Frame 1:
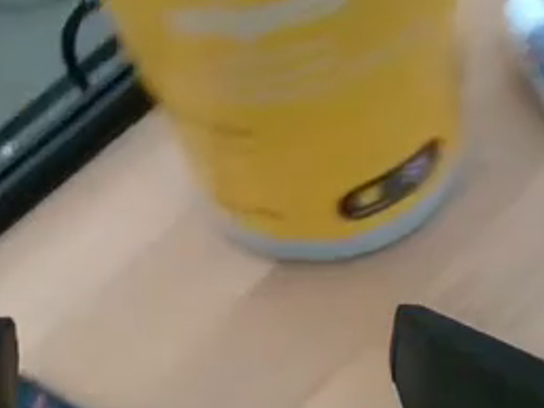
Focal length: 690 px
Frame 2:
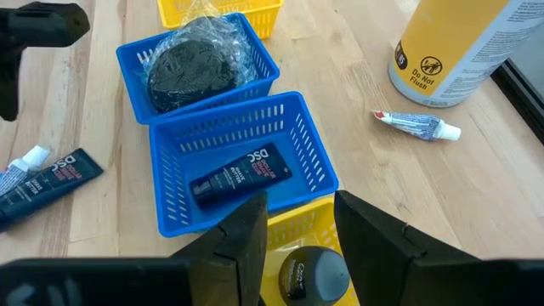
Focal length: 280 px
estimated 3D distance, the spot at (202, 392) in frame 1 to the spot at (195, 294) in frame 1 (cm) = 4.0
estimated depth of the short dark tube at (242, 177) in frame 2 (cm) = 27.5
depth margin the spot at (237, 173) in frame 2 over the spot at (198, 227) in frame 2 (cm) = 6.0
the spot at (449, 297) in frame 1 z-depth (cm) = 25.0
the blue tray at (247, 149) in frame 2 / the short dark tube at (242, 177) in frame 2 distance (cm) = 4.6
